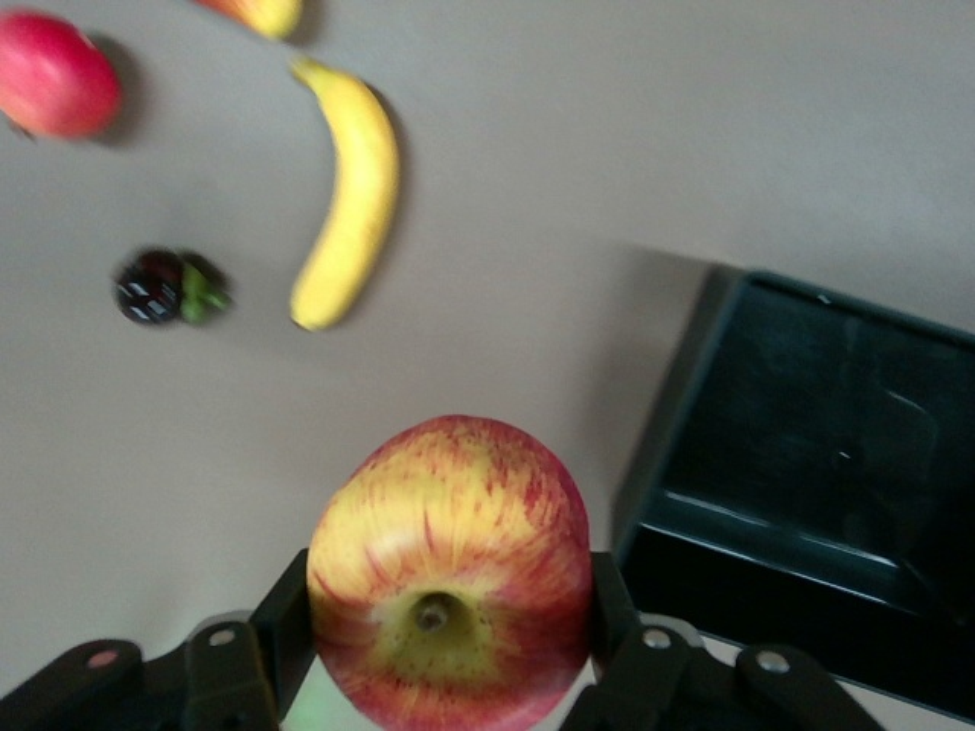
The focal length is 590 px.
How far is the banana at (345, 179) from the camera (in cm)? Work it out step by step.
Real span: about 16.6 cm
Edge pixels: (345, 72), (345, 312)
Span in the image = 312 - 72 = 240 px
Depth = focal length * real span / span in the image = 590 * 16.6 / 240 = 40.8 cm
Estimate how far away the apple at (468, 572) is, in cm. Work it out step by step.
Real span: about 6.4 cm
Edge pixels: (308, 572), (590, 572)
Span in the image = 590 - 308 = 282 px
Depth = focal length * real span / span in the image = 590 * 6.4 / 282 = 13.4 cm
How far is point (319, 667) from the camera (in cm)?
59.7
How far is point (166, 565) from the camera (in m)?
0.583
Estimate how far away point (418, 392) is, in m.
0.486
